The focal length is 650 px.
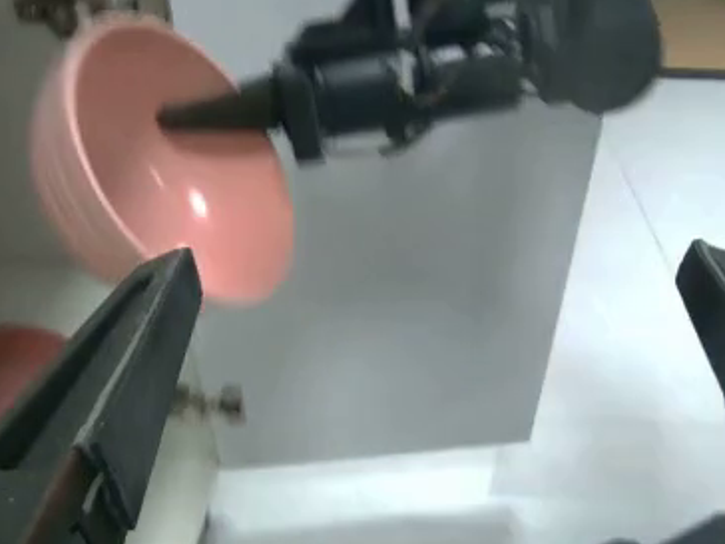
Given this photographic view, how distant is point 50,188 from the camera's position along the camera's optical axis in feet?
0.884

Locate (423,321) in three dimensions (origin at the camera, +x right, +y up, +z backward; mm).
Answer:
(60, -50, -652)

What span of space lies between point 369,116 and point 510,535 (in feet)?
2.237

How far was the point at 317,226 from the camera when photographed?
1.898 feet

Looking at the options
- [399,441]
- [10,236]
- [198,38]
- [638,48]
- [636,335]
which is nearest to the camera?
[638,48]

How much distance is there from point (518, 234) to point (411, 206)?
10.6 cm

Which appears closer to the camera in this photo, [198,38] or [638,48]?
[638,48]

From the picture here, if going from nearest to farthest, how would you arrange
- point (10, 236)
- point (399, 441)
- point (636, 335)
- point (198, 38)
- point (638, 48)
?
point (638, 48)
point (198, 38)
point (10, 236)
point (399, 441)
point (636, 335)

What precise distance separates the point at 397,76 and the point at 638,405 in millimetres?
878

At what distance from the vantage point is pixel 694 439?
989 mm

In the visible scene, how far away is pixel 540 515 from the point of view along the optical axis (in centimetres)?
87.1

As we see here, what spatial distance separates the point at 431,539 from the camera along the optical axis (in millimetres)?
835

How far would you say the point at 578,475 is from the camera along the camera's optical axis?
926mm

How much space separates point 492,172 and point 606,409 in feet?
2.071

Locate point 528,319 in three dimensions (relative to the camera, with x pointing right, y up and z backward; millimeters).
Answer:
(170, -49, -663)

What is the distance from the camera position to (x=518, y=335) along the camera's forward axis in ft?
2.210

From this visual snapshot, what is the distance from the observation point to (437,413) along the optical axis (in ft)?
2.407

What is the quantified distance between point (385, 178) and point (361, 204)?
3.2 cm

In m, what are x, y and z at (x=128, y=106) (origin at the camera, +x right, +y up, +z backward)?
(-0.118, 0.083, -0.337)

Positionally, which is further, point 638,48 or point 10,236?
point 10,236

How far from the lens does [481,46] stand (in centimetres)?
36.1

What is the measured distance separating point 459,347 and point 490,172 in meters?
0.204

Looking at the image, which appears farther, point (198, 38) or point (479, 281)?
point (479, 281)
